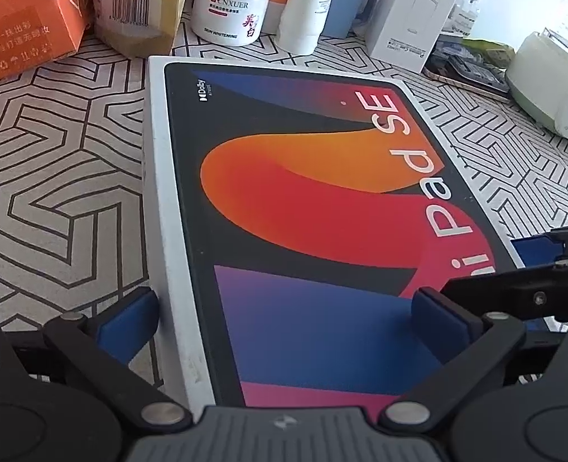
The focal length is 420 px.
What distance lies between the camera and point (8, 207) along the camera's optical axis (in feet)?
0.686

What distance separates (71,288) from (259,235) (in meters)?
0.109

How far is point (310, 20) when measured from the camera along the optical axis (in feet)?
1.293

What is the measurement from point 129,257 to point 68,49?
18.9 cm

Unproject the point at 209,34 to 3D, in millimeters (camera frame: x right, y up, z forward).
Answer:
(-76, 197, 383)

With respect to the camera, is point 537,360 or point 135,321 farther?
point 135,321

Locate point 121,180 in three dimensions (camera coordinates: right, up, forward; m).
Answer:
(-0.101, 0.030, 0.244)

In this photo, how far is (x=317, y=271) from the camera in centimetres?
15.5

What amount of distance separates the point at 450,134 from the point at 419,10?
159mm

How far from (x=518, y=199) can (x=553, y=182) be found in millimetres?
102

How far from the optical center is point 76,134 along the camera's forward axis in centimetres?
25.9

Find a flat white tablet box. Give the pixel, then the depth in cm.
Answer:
(306, 207), 17.2 cm

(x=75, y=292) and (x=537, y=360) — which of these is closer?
(x=537, y=360)

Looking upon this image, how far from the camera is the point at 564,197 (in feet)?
1.332

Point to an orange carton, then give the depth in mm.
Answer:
[20,23], 238 mm

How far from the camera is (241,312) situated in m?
0.137

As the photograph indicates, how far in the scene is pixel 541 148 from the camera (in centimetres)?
47.0

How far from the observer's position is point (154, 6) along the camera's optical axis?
285mm

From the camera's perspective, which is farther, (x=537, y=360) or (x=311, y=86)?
(x=311, y=86)
